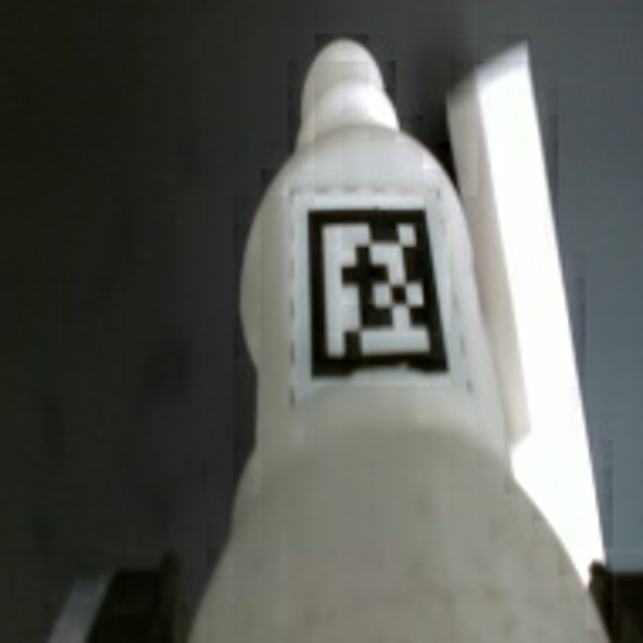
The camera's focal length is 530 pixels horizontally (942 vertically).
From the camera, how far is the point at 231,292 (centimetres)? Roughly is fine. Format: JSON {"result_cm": 21}
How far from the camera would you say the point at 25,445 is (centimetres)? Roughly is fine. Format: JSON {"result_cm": 20}
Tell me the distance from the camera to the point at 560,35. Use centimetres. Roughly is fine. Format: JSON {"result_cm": 22}
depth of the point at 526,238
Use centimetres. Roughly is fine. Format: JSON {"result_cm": 19}
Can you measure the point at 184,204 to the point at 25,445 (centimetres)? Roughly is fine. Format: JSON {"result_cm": 8}
